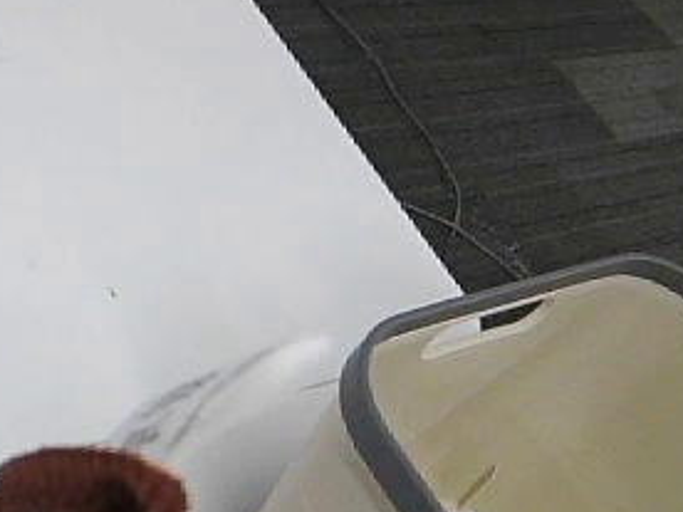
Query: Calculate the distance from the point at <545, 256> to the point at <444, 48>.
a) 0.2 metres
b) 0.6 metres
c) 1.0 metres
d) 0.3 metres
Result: b)
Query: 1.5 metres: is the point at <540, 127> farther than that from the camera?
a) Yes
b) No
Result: a)
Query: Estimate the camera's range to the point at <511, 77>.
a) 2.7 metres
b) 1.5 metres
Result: a)
